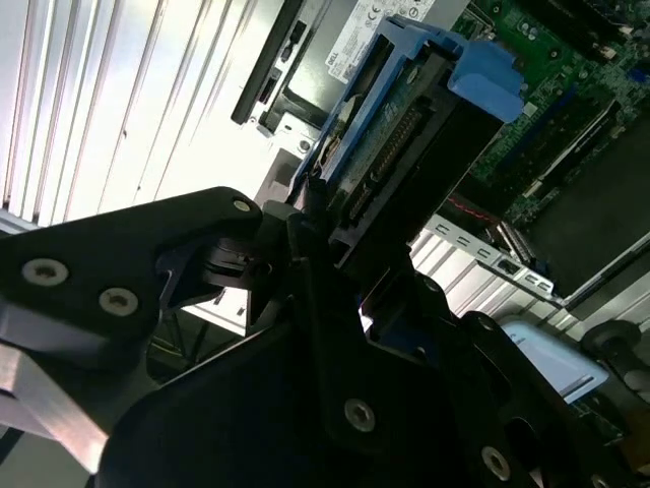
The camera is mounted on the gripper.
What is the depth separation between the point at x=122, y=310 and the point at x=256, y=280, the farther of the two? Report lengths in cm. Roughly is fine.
4

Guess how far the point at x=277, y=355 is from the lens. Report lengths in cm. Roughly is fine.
8

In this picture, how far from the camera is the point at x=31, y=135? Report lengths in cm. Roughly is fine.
50

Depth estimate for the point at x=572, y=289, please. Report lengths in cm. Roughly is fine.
37

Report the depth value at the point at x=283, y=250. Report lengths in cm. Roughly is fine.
11

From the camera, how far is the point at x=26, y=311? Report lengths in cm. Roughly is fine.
6

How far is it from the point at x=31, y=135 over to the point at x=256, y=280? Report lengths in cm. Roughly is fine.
54

